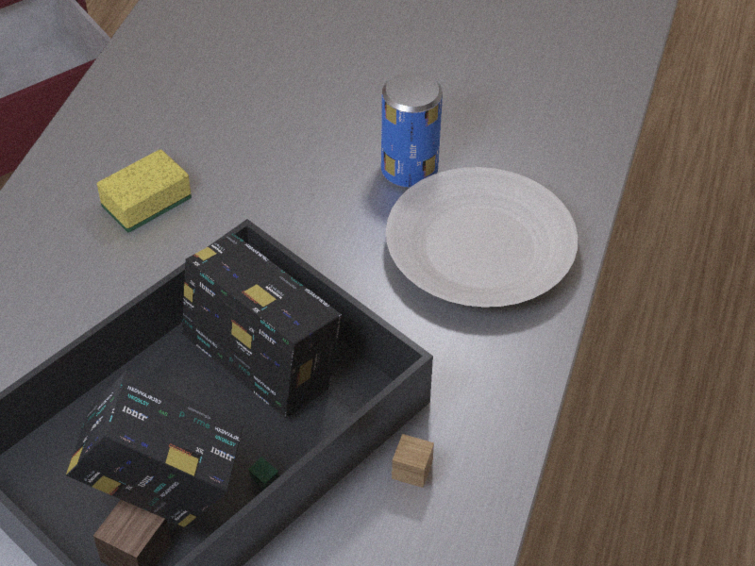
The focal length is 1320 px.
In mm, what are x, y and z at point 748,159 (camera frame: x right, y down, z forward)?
(689, -228, 2451)

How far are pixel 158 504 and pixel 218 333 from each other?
8.30 inches

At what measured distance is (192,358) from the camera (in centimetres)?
134.2

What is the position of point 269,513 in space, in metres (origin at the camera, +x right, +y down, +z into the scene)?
(-0.096, 0.205, 1.174)

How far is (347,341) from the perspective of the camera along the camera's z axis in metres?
1.35

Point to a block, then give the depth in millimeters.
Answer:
(263, 473), 1228 millimeters

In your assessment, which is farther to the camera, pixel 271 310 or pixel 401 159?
pixel 401 159

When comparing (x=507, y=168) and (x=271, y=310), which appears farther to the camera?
(x=507, y=168)

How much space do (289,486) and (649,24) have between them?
86.0cm

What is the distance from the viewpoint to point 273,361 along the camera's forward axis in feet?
4.11

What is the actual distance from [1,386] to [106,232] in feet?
0.74

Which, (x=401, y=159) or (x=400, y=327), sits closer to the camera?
(x=400, y=327)

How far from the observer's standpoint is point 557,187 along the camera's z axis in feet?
4.96

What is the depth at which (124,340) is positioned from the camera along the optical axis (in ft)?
4.31

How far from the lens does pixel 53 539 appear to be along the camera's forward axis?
3.950ft

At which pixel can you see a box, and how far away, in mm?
[156, 450], 1097 mm

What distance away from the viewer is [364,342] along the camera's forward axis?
1325 millimetres

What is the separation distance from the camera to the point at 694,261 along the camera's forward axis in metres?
2.28

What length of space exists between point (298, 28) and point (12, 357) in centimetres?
60.1
